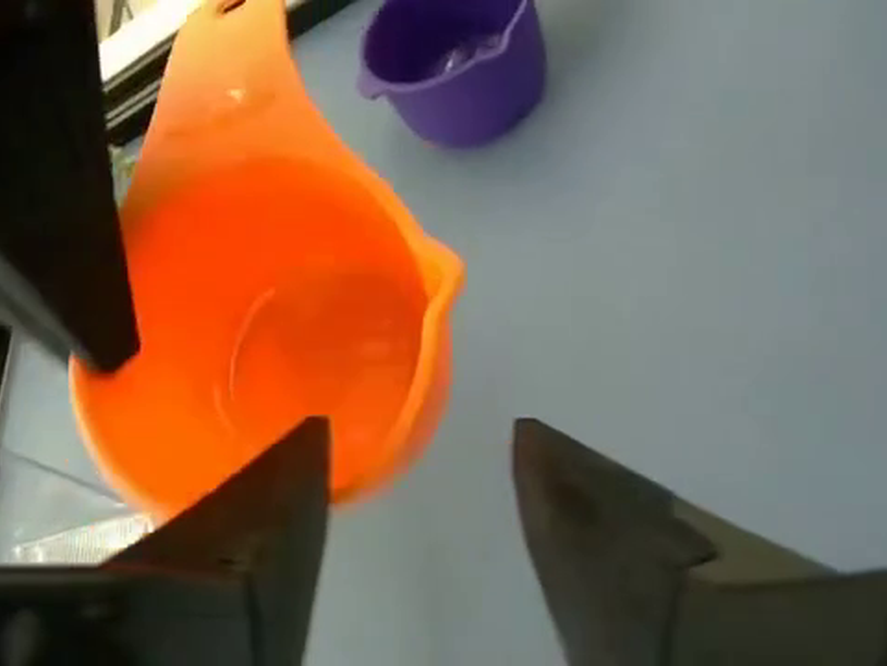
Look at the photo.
To swap the purple cup near 435,39 and the orange cup near 296,283, which way should someone at the camera slide the purple cup near 435,39, right or left? -> left
Which would a lidar pulse from the camera bounce back from later: the purple cup near 435,39 or the orange cup near 296,283? -> the purple cup
To approach the orange cup near 296,283 from the side facing the purple cup near 435,39, do I come in from the right or left, in the camera view? -> right
Suppose the purple cup near 435,39 and the orange cup near 296,283 traded spots. Would the purple cup near 435,39 then be farther from the camera than the orange cup near 296,283? -> no
After rotating the image 180 degrees, would the orange cup near 296,283 be shown higher than the purple cup near 435,39? -> yes
